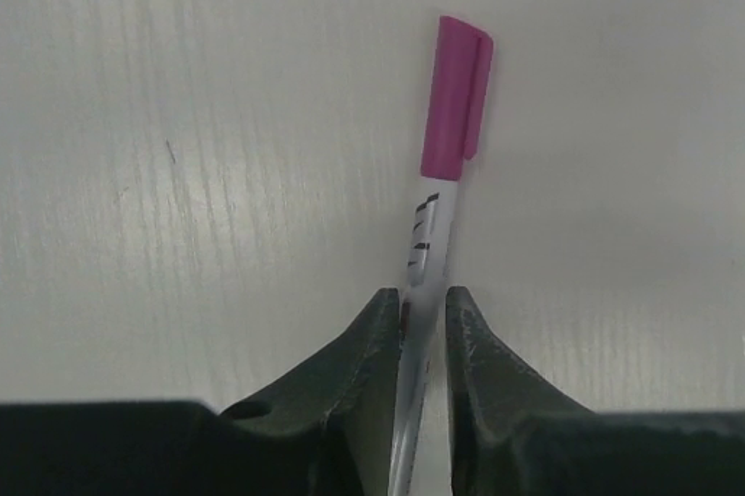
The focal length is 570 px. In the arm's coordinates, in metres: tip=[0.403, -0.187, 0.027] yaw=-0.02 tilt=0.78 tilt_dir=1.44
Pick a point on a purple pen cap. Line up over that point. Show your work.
Purple pen cap: at (457, 96)
Going straight down, the gripper lands at: (422, 296)
Error right in the picture ≈ 0.009 m
Error up in the picture ≈ 0.053 m
Picture right, in the arm's axes = (cos(yaw), sin(yaw)) = (cos(-0.02), sin(-0.02)) = (1.000, -0.020)
Picture up, in the arm's axes = (-sin(yaw), cos(yaw)) = (0.020, 1.000)
Move = error right * picture right + error up * picture up = 0.009 * (1.000, -0.020) + 0.053 * (0.020, 1.000) = (0.010, 0.053) m
New position = tip + move = (0.403, -0.187) + (0.010, 0.053) = (0.413, -0.134) m
Distance to move = sqrt(0.010^2 + 0.053^2) = 0.054 m
Lined up before the move (within 0.02 m)? 0.054 >= 0.02, so no
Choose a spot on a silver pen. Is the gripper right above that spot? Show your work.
Silver pen: at (426, 236)
Going straight down, the gripper lands at: (422, 296)
Error right in the picture ≈ 0.001 m
Error up in the picture ≈ 0.016 m
Picture right, in the arm's axes = (cos(yaw), sin(yaw)) = (cos(-0.02), sin(-0.02)) = (1.000, -0.020)
Picture up, in the arm's axes = (-sin(yaw), cos(yaw)) = (0.020, 1.000)
Move = error right * picture right + error up * picture up = 0.001 * (1.000, -0.020) + 0.016 * (0.020, 1.000) = (0.001, 0.016) m
New position = tip + move = (0.403, -0.187) + (0.001, 0.016) = (0.404, -0.171) m
Distance to move = sqrt(0.001^2 + 0.016^2) = 0.016 m
Lined up (within 0.02 m)? 0.016 < 0.02, so yes
